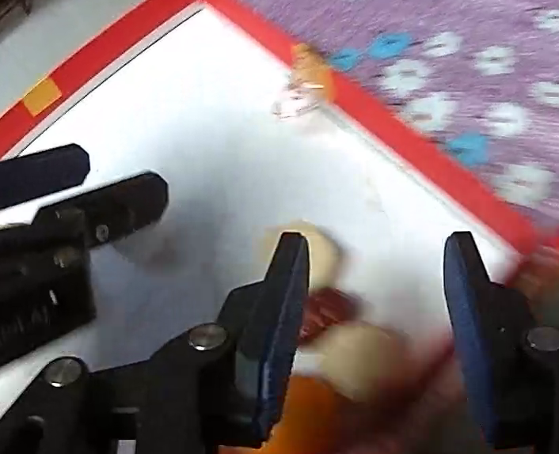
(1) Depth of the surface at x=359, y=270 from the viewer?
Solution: 17.8 centimetres
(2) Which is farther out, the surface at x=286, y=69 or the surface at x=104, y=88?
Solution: the surface at x=104, y=88
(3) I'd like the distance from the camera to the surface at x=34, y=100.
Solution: 27.7 centimetres
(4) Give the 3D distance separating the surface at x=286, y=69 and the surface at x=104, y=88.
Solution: 12.8 centimetres
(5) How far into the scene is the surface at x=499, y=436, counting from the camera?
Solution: 6.7 centimetres
